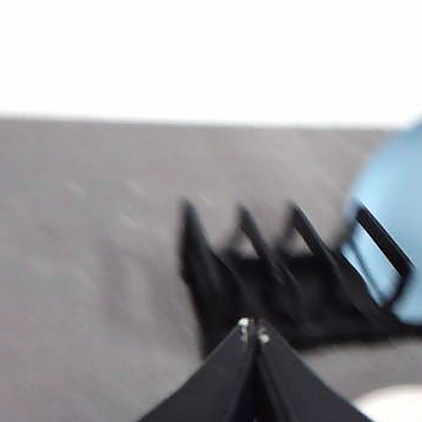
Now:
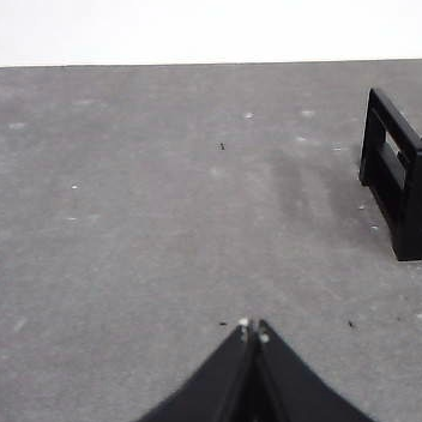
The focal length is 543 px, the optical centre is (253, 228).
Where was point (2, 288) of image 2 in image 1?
out of view
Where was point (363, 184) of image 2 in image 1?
[180, 277]
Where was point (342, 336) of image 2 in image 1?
out of view
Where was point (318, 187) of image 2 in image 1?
[139, 282]
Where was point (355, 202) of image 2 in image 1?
[171, 298]
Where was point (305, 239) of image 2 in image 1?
[123, 345]
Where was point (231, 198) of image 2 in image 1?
[55, 299]
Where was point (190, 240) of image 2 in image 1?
[11, 354]
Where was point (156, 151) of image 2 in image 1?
out of view
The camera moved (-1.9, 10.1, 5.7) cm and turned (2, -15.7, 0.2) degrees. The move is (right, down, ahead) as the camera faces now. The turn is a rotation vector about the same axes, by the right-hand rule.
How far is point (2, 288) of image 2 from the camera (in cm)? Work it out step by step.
In image 1: out of view, so can't triangulate
Depth ≈ 33.9 cm
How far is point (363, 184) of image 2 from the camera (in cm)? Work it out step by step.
In image 1: (180, 277)
Lens distortion: small
Without the rotation = (180, 277) rotated by (-2, 15.7, -0.2) degrees = (330, 296)
Parallax in y = 296 - 184 = 112 px
Pixels from centre = 296 - 228 = 68 px
Depth = (focal length · move down - pixels from centre · move ahead) / parallax = (543 · 10.1 - 68 · 5.7) / 112 = (5484.3 - 387.6) / 112 = 5096.7 / 112 = 45.5 cm
